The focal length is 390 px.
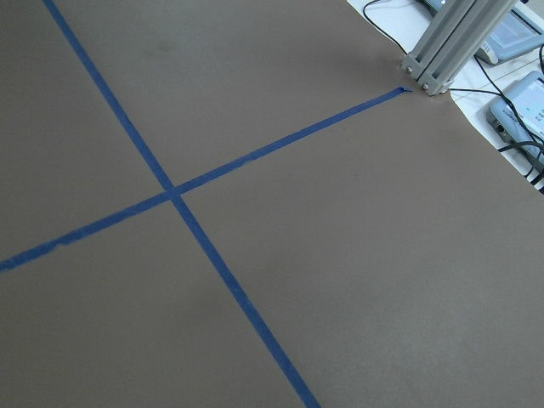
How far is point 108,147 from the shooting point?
375 mm

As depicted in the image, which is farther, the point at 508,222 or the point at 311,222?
the point at 508,222

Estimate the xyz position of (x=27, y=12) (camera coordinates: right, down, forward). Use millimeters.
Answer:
(-274, -213, 436)

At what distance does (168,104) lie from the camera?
0.419 metres

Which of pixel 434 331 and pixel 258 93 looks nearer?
pixel 434 331

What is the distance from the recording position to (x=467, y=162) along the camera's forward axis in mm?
489

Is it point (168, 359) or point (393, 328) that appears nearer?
point (168, 359)

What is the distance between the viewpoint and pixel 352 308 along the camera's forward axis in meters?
0.354

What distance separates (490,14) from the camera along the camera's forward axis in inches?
17.04

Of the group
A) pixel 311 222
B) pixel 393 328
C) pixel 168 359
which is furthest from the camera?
pixel 311 222

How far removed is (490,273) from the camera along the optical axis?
1.354ft

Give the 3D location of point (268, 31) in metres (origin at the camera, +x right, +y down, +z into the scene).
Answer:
(-0.006, -0.229, 0.524)

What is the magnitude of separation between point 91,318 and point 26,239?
85 mm

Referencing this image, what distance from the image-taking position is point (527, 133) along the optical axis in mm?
673

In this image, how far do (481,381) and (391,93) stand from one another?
35.0 centimetres

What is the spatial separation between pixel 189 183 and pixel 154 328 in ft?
0.452

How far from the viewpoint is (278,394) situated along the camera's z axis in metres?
0.303

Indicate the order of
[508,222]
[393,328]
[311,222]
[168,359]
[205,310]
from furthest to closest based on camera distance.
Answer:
1. [508,222]
2. [311,222]
3. [393,328]
4. [205,310]
5. [168,359]

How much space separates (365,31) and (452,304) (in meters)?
0.404

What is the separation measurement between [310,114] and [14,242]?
1.061ft

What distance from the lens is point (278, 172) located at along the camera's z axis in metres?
0.410

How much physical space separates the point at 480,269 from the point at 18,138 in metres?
0.471

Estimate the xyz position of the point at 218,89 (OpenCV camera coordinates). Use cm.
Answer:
(-6.3, -12.9, 44.8)
